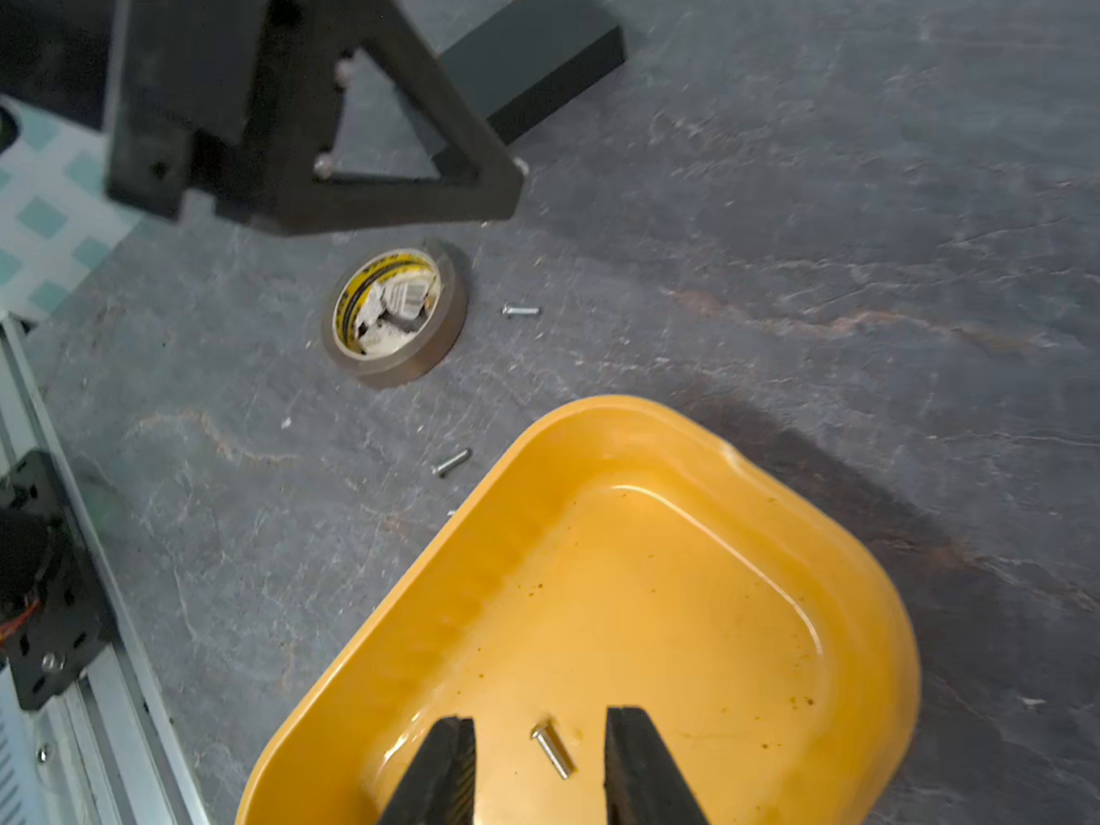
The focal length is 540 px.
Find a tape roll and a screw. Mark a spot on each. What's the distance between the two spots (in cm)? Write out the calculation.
Tape roll: pixel (393, 321), depth ≈ 37.2 cm
Screw: pixel (544, 735), depth ≈ 24.3 cm
Offset in the image plane ≈ 22.6 cm
Depth offset = 37.2 − 24.3 = 12.9 cm
Distance = √(offset in the image plane² + depth offset²) = √(22.6² + 12.9²) = 26.0 cm
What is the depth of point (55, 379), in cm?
48.5
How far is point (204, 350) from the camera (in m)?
0.432
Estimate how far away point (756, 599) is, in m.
0.240
